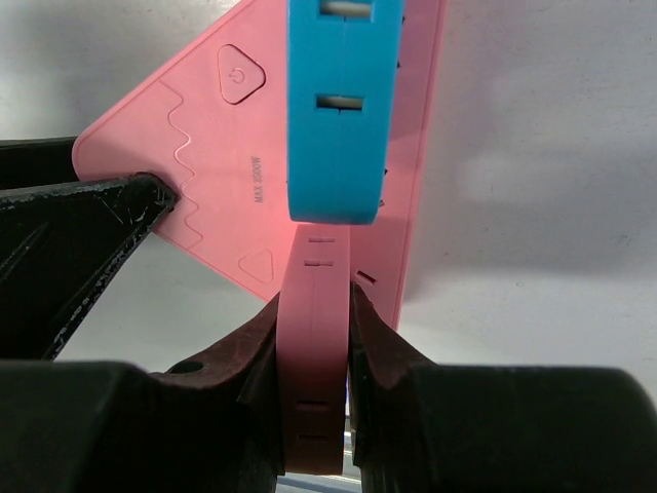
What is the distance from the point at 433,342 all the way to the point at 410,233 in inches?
3.06

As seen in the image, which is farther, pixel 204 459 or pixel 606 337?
pixel 606 337

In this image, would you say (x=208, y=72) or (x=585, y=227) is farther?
(x=585, y=227)

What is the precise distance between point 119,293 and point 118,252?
121 mm

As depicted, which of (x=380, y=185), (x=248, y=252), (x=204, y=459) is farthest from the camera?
(x=248, y=252)

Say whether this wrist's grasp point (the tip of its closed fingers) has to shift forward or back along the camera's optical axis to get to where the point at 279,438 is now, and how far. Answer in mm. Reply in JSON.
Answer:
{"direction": "back", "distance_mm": 49}

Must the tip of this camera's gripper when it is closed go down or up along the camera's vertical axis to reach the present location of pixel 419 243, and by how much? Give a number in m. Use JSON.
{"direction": "up", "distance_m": 0.019}

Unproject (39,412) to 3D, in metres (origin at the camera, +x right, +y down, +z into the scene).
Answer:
(-0.024, 0.013, 0.032)

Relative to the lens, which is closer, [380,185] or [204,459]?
[204,459]

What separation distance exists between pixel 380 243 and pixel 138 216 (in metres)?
0.08

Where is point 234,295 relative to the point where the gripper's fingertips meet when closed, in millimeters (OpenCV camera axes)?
(-47, 7, 57)

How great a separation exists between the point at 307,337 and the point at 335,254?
0.03 meters

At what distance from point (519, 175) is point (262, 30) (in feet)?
0.32

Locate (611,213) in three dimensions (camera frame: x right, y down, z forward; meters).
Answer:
(0.096, -0.011, 0.139)

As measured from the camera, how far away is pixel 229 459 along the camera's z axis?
65 mm

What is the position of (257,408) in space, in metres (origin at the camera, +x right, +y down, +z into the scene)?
(-0.015, 0.031, 0.076)

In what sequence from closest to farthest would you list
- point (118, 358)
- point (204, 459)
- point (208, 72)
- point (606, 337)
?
point (204, 459), point (208, 72), point (606, 337), point (118, 358)

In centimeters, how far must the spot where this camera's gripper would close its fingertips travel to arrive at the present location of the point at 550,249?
8.8

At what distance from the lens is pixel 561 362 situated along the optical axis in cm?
17.5

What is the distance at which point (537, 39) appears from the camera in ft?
0.39

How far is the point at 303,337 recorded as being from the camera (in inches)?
3.46

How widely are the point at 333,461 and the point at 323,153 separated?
0.07m

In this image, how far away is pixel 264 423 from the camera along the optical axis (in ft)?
0.28

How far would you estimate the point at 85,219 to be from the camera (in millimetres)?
119

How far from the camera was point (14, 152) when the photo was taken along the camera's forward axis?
0.14 m

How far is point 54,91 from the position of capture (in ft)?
0.57

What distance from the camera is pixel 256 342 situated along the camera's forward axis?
0.09 meters
